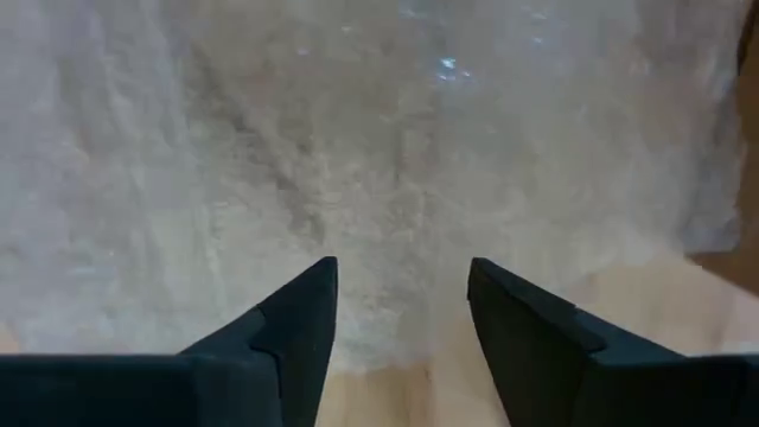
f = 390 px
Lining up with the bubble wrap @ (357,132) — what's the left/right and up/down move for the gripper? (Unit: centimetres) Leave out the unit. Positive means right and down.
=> [-1.9, -3.5]
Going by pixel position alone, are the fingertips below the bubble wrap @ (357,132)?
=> yes
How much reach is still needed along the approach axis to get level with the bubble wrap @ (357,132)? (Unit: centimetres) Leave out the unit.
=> 4.4
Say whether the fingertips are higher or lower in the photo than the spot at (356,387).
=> higher
